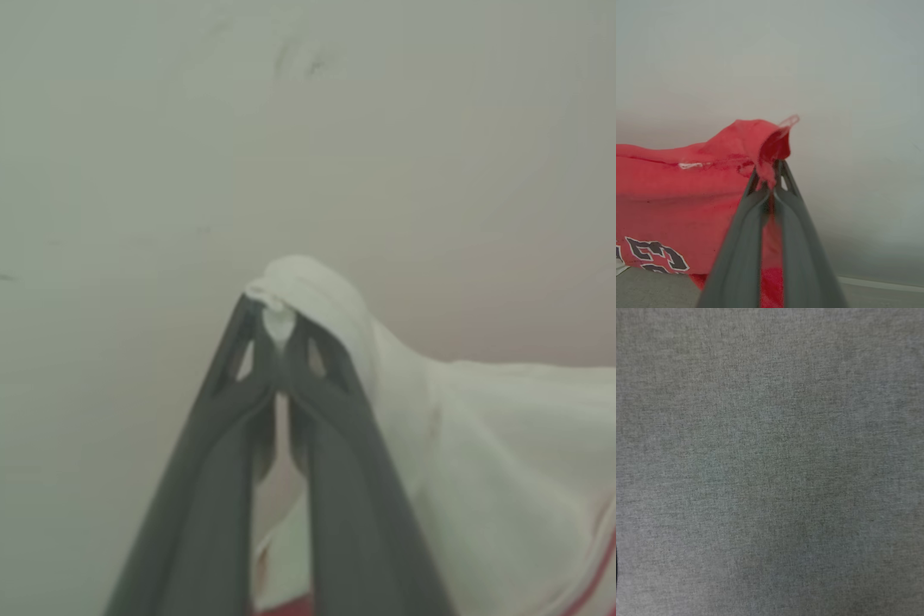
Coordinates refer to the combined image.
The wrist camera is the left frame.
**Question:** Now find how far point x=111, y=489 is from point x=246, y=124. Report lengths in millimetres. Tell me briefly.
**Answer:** Somewhere around 198 mm.

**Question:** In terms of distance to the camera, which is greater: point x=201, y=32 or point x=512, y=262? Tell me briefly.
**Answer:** Point x=512, y=262, I'd say.

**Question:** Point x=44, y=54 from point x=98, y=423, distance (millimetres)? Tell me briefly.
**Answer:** roughly 168 mm

